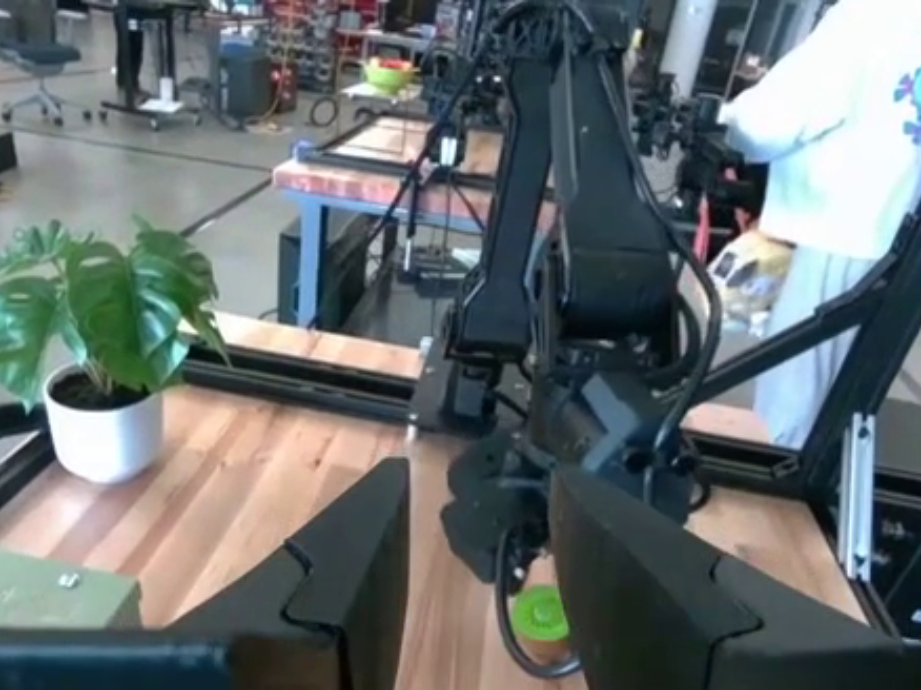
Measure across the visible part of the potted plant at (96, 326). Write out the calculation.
Physical span ≈ 17.5 cm
Edges: (45, 402), (163, 230)
Apparent span = √((163 - 45)² + (402 - 230)²) = 209 px
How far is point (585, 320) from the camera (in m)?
0.370
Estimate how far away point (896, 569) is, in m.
0.691
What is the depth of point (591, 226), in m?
0.376
